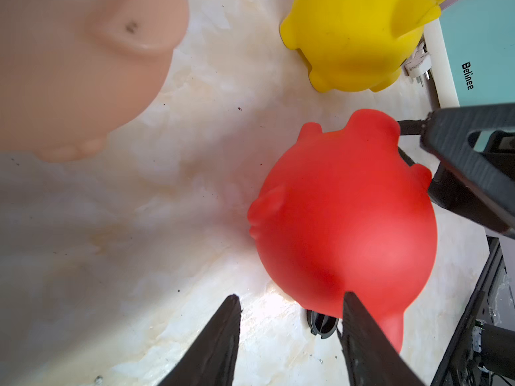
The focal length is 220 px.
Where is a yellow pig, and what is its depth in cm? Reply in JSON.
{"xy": [356, 32], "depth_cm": 16.8}
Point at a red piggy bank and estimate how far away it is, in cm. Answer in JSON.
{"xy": [340, 216], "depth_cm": 10.0}
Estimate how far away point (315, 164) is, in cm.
11.4
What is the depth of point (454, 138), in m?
0.092
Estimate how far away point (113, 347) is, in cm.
11.2
